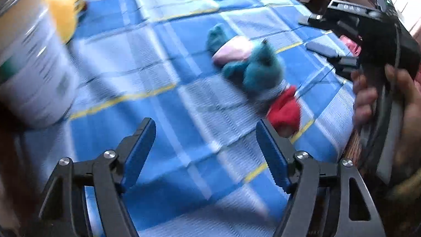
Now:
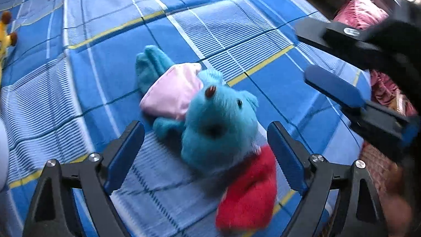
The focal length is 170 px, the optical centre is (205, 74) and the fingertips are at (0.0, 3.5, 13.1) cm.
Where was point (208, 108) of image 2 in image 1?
[265, 49]
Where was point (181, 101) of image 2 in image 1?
[245, 51]
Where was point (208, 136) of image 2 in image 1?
[264, 65]
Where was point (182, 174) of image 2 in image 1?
[242, 98]
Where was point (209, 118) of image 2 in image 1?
[265, 55]
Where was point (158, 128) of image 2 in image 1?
[228, 68]
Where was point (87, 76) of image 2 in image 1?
[169, 39]
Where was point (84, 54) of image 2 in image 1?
[161, 26]
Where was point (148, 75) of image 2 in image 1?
[219, 40]
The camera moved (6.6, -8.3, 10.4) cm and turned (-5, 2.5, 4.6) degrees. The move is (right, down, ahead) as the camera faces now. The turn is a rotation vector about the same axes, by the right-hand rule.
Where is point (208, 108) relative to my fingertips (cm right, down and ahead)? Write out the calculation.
In image 1: (265, 49)
Lens distortion: small
With the camera's turn undone = (265, 49) rotated by (5, -2.5, -4.6) degrees = (255, 30)
Shift in y = 30 − 108 = -78 px
Pixels from centre = 30 − 74 = -44 px
Depth = (focal length × move down − pixels from centre × move ahead) ÷ shift = (170 × (-8.3) − (-44) × 10.4) ÷ (-78) = (-1411 − (-457.6)) ÷ (-78) = -953.4 ÷ (-78) = 12.2 cm
Right of the camera = (x − centre x) × depth ÷ focal length = (208 − 205) × 12.2 ÷ 170 = 0.2 cm
Down from the camera = (y − centre y) × depth ÷ focal length = (108 − 74) × 12.2 ÷ 170 = 2.4 cm
Offset = (right, down, depth) − fingertips = (0.2, 2.4, 12.2) − (0.0, 3.5, 13.1) = (0.2, -1.1, -0.9) cm
Would closing now pinch that exact spot? maybe
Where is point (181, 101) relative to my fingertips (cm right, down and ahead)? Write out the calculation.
In image 1: (245, 51)
Lens distortion: small
With the camera's turn undone = (245, 51) rotated by (5, -2.5, -4.6) degrees = (235, 33)
Shift in y = 33 − 101 = -68 px
Pixels from centre = 33 − 74 = -41 px
Depth = (focal length × move down − pixels from centre × move ahead) ÷ shift = (170 × (-8.3) − (-41) × 10.4) ÷ (-68) = (-1411 − (-426.4)) ÷ (-68) = -984.6 ÷ (-68) = 14.5 cm
Right of the camera = (x − centre x) × depth ÷ focal length = (181 − 205) × 14.5 ÷ 170 = -2.0 cm
Down from the camera = (y − centre y) × depth ÷ focal length = (101 − 74) × 14.5 ÷ 170 = 2.3 cm
Offset = (right, down, depth) − fingertips = (-2.0, 2.3, 14.5) − (0.0, 3.5, 13.1) = (-2.0, -1.2, 1.4) cm
Would closing now pinch that exact spot? no
